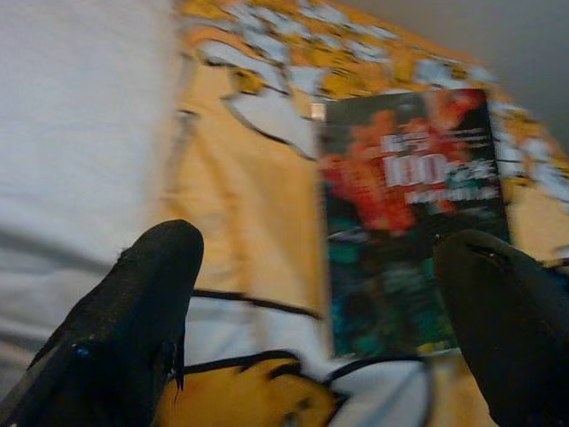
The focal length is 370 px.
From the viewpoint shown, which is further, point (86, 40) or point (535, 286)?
point (86, 40)

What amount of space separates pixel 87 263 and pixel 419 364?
9.86 inches

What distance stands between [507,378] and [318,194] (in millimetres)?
231

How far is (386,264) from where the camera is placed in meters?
0.280

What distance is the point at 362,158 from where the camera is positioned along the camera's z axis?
298 millimetres

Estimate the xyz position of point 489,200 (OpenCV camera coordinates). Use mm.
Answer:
(160, -10, 285)

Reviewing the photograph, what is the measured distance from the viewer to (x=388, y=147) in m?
0.298

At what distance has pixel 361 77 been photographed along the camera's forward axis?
66.3cm

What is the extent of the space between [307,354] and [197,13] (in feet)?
1.708

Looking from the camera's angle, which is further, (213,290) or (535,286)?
(213,290)

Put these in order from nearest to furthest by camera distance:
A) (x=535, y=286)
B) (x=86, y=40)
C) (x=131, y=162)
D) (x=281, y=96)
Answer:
(x=535, y=286)
(x=131, y=162)
(x=281, y=96)
(x=86, y=40)

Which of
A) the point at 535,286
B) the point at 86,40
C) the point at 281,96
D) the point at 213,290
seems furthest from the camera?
the point at 86,40

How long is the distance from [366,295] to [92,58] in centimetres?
45.3

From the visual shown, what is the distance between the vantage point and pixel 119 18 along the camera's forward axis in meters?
0.596

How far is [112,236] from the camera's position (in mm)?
284

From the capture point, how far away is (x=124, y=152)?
35.5 centimetres

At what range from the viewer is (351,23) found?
916 millimetres

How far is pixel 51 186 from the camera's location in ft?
1.001

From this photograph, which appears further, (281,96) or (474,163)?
(281,96)

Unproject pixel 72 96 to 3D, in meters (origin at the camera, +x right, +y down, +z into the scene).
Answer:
(-0.231, -0.127, 0.402)

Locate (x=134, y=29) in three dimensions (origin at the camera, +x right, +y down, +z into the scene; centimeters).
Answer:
(-23.5, -28.9, 57.8)

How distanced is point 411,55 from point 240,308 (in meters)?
0.834

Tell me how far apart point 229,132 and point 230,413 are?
0.229 metres
